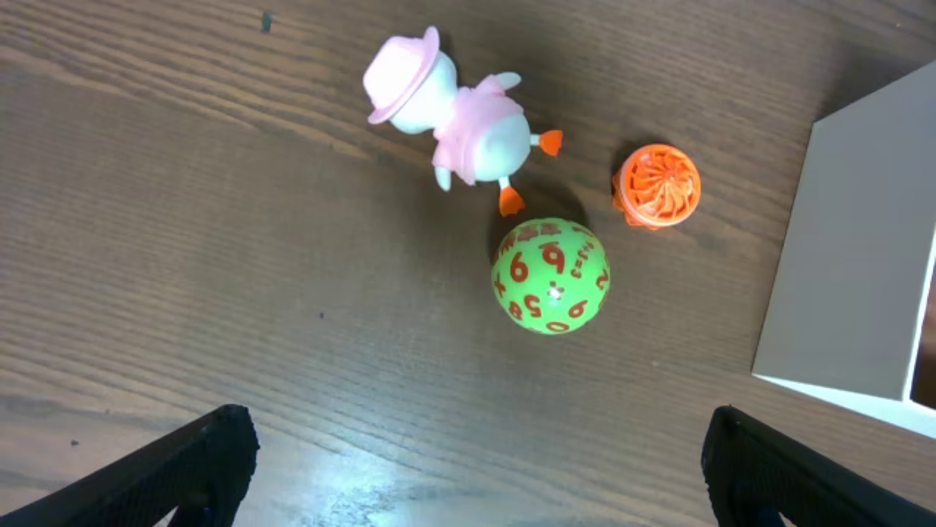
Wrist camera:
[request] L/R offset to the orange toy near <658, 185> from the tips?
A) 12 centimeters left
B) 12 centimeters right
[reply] B) 12 centimeters right
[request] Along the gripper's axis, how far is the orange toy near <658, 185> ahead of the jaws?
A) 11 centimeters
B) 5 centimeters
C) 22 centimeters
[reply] C) 22 centimeters
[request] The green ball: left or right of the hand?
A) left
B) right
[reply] B) right
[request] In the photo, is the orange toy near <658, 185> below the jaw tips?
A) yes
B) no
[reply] B) no
